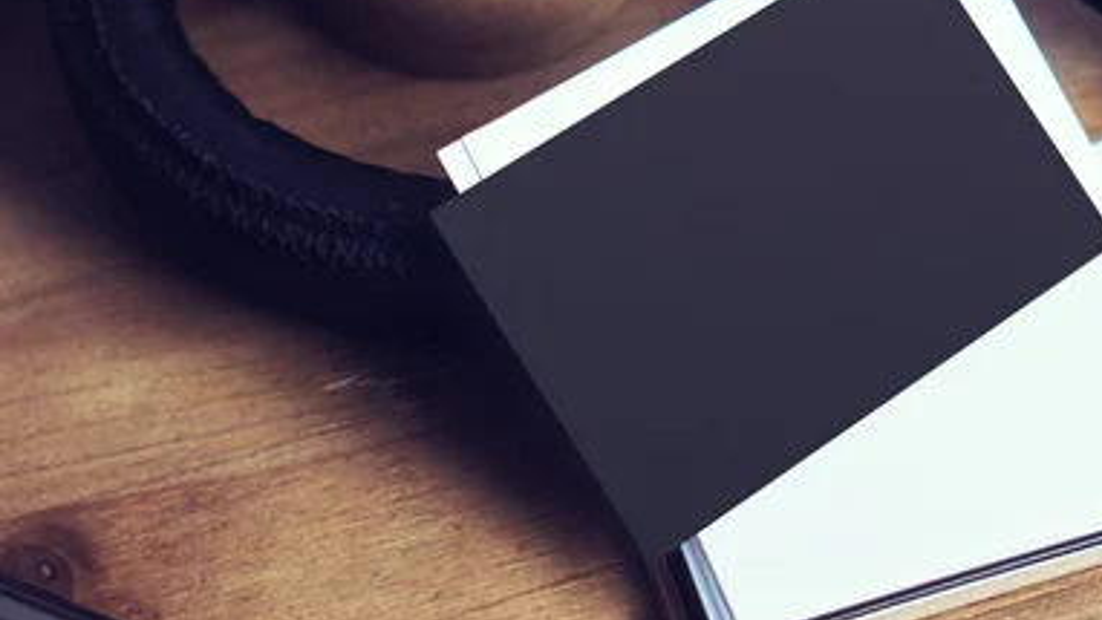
how far between the black business card at (771, 240) and the padded headband at (177, 96)
It's about 9.2 centimetres.

Please work out how wide the black business card at (771, 240) is.
I'd say 8.3 centimetres.

